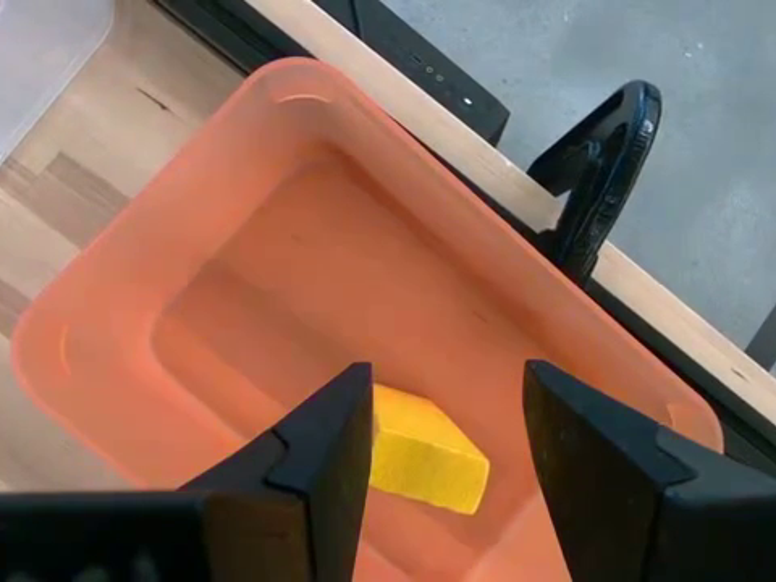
Is the robot hand farther right than the orange bin near (265, 307)? Return a boolean. Answer: true
Looking at this image, if the gripper moves 30 cm forward, will the fingertips travel beyond the orange bin near (265, 307)? Return a boolean. Answer: true
Okay, so there's the yellow block near (424, 453). Is the orange bin near (265, 307) farther from the camera than that, or closer? Answer: farther
Using the yellow block near (424, 453) as the anchor, say whether the orange bin near (265, 307) is right or left of it in the image. Answer: left
Down or up in the picture: which way must the orange bin near (265, 307) go to end up at the yellow block near (424, 453)? Answer: down
